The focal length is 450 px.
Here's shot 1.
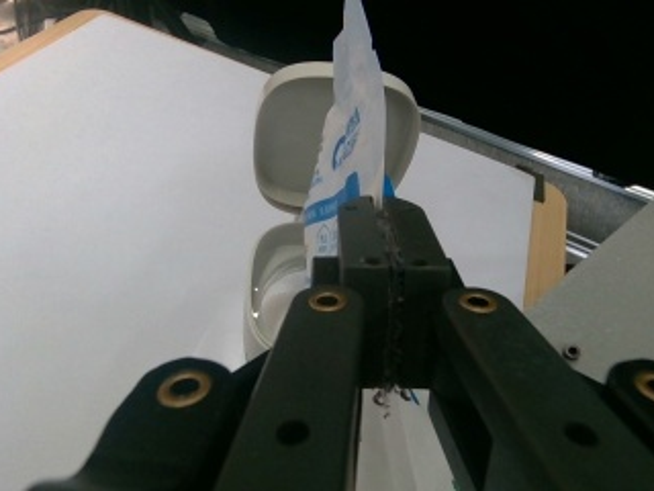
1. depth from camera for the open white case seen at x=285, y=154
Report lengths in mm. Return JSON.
{"estimate_mm": 211}
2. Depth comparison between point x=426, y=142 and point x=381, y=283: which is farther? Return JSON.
{"estimate": "point x=426, y=142"}
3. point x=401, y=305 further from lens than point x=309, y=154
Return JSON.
{"estimate": false}
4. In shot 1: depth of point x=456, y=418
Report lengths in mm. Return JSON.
{"estimate_mm": 76}
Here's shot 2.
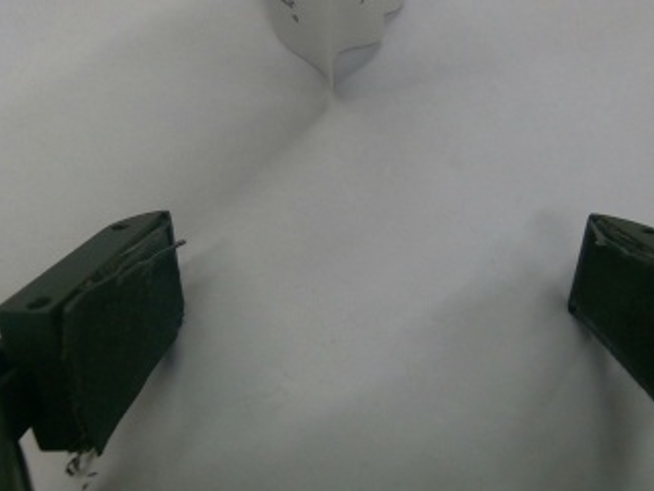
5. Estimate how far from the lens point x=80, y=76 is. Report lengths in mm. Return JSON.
{"estimate_mm": 130}
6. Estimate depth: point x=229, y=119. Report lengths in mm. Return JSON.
{"estimate_mm": 123}
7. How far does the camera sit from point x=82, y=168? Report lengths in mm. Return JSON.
{"estimate_mm": 117}
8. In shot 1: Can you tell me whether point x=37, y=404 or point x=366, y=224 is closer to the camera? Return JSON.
{"estimate": "point x=366, y=224"}
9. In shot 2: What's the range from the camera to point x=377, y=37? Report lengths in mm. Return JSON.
{"estimate_mm": 130}
